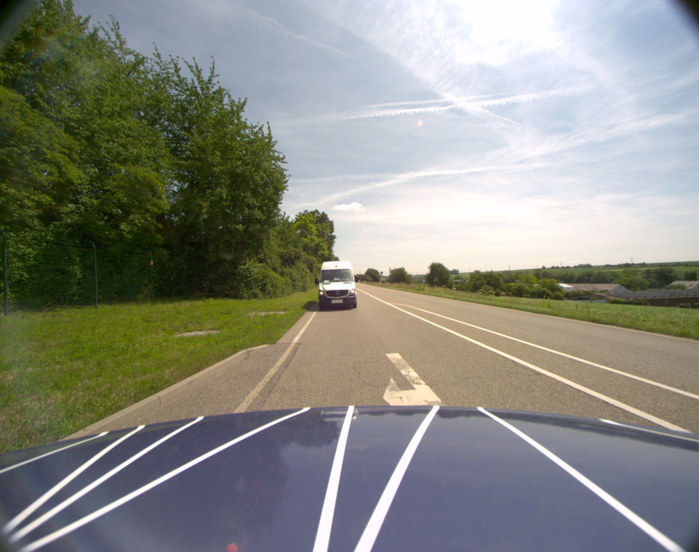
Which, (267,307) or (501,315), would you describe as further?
(267,307)

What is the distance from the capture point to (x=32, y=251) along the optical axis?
856 centimetres

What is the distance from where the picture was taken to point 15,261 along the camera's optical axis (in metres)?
8.20

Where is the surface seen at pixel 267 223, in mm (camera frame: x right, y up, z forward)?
(-5632, 3577, 17339)

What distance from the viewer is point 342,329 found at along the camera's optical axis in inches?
322

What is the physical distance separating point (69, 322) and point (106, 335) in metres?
1.74

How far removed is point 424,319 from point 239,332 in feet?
21.5

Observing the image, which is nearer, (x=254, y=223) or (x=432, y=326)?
(x=432, y=326)

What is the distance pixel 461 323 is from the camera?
28.3 feet

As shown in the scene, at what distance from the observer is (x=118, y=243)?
11.5m

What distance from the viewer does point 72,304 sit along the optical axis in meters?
10.1

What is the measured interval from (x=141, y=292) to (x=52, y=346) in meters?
6.10

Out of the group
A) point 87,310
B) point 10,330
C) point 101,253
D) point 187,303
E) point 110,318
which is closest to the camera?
point 10,330

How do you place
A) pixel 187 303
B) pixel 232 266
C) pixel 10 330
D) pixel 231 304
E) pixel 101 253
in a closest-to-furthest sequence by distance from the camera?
pixel 10 330
pixel 101 253
pixel 187 303
pixel 231 304
pixel 232 266

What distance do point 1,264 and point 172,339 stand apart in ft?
14.6

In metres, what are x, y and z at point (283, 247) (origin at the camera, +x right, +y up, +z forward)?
(-7.12, 3.11, 27.33)

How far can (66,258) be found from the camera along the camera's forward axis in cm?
981

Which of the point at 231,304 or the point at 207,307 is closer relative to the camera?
the point at 207,307

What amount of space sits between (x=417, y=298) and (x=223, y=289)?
548 inches

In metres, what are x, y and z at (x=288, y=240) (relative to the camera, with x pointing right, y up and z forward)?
(-6.50, 3.81, 26.83)

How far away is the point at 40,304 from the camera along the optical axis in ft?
29.4

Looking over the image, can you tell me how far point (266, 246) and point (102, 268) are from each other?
1098cm

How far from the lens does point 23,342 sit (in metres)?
5.72
